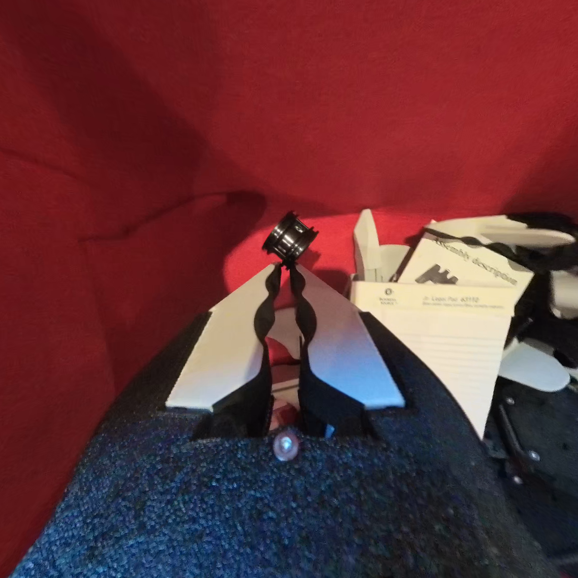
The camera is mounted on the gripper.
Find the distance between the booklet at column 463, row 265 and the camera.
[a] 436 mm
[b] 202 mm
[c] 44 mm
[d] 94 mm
b
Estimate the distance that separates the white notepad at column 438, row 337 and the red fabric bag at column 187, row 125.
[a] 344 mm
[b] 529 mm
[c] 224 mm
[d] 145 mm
c
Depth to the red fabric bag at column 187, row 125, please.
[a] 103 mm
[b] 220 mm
a
